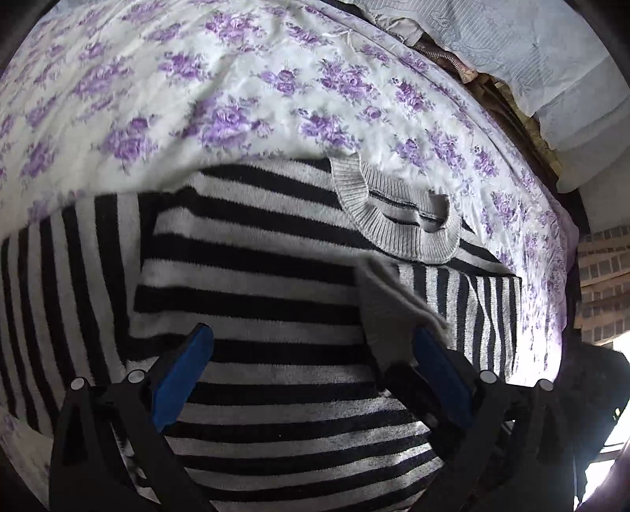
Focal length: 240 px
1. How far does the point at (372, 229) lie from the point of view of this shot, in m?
0.182 m
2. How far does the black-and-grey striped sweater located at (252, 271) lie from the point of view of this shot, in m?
0.141 m
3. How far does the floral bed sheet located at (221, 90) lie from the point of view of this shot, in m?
0.162 m
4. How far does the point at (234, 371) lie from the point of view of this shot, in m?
0.124 m
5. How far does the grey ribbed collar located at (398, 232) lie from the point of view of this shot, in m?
0.191 m
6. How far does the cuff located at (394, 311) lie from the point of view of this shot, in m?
0.135 m
